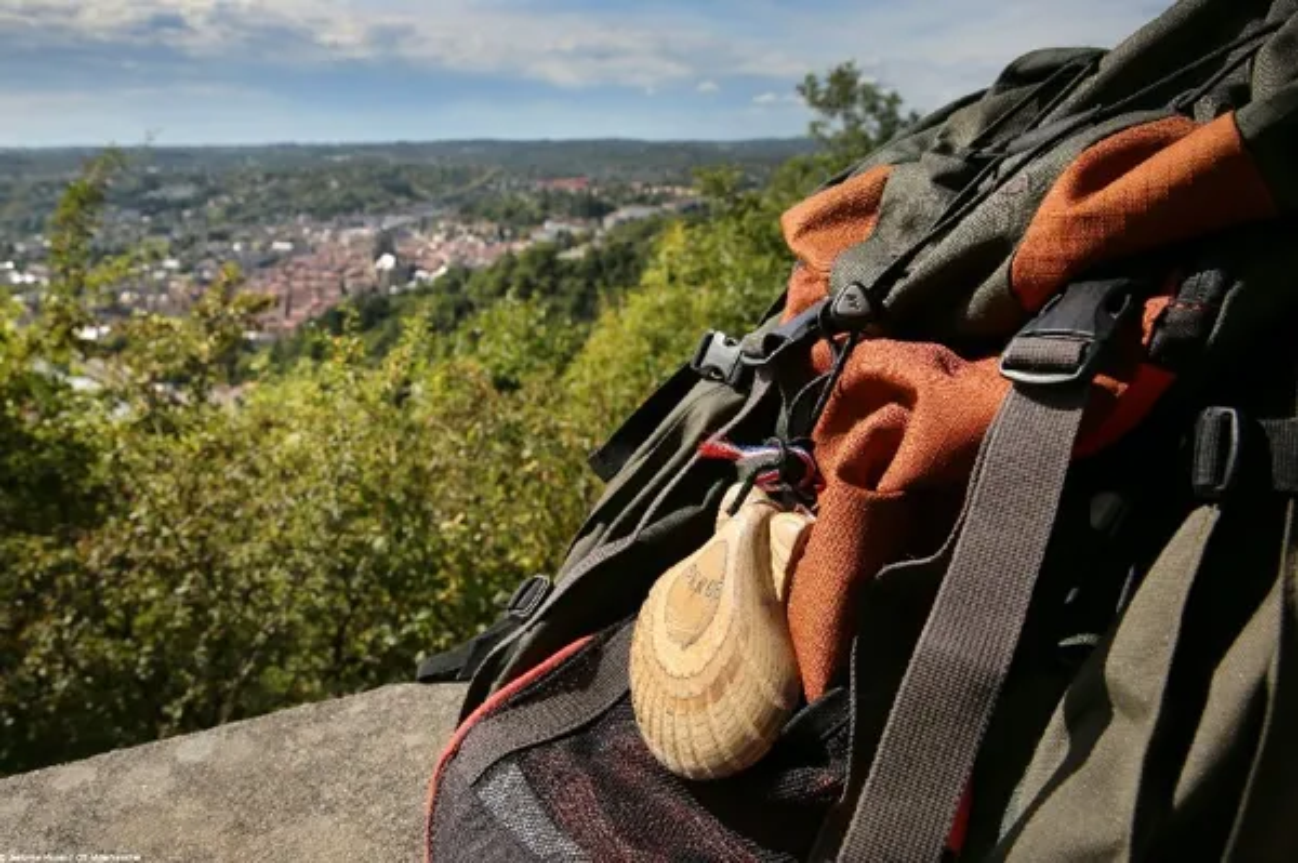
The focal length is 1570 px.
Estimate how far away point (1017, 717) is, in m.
0.566
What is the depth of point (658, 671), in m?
0.637
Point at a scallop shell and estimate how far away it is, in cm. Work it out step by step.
Pixel: (719, 647)
Endpoints: (689, 777), (758, 494)
Size in the image = √((758 - 689)² + (777 - 494)²) = 291 px
Physical size ≈ 11.6 cm
Depth = focal length × physical size / size in the image = 1570 × 11.6 / 291 = 62.6 cm
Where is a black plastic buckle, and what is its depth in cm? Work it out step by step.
Pixel: (1071, 334)
Endpoints: (1011, 379), (1138, 282)
Size in the image = √((1138 - 1011)² + (379 - 282)²) = 160 px
Physical size ≈ 5.7 cm
Depth = focal length × physical size / size in the image = 1570 × 5.7 / 160 = 55.9 cm
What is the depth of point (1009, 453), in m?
0.550
